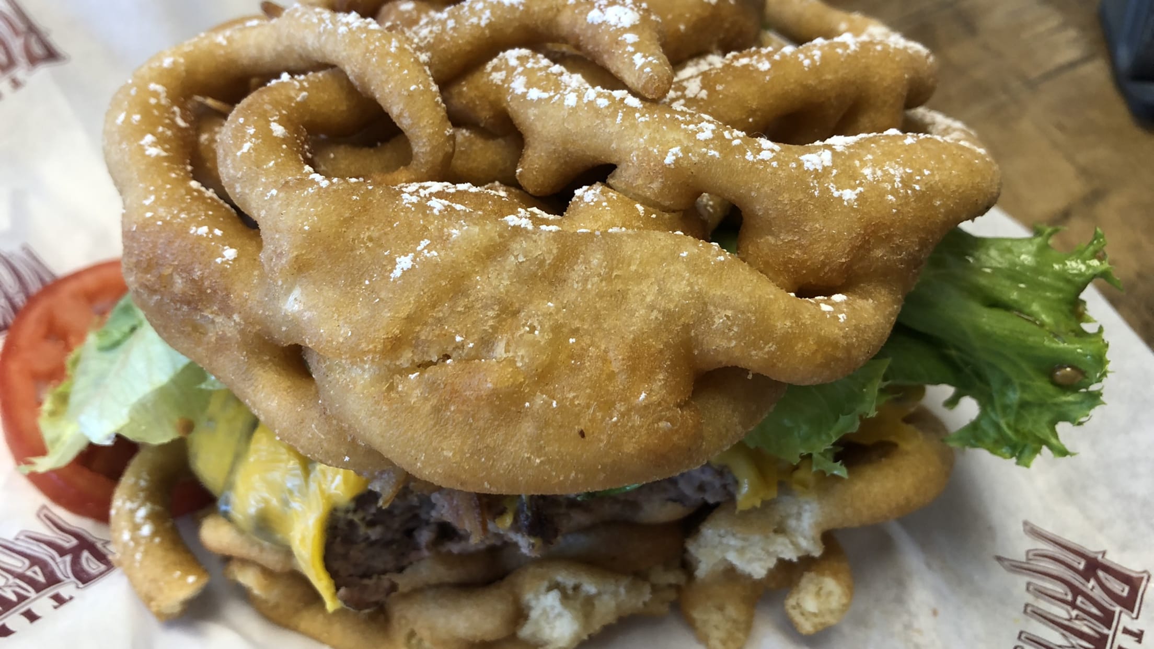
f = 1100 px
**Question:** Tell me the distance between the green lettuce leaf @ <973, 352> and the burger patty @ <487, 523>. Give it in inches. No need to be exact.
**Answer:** It comes to 3 in.

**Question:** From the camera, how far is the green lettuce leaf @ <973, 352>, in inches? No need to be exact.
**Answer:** The camera is 6 in from the green lettuce leaf @ <973, 352>.

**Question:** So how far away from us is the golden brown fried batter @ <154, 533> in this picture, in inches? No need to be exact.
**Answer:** That's 7 in.

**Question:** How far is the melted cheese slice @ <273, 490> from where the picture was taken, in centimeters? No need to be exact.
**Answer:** Its depth is about 16 cm.

